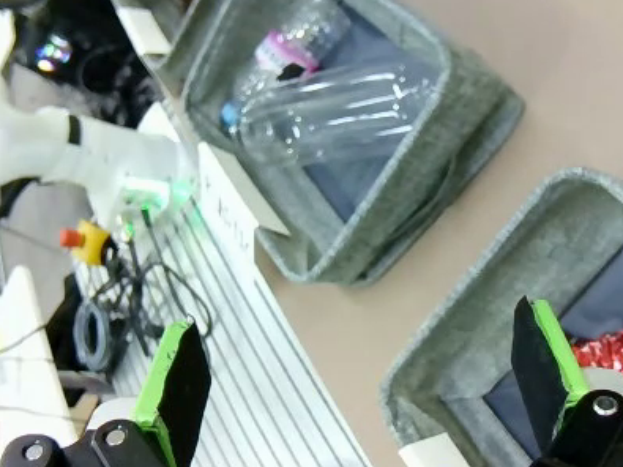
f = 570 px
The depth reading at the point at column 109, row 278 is 101.7 cm.
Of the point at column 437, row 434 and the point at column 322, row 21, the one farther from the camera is the point at column 322, row 21.
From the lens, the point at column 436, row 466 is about 36.3 cm away.
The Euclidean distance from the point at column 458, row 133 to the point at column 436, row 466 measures 23.7 cm.
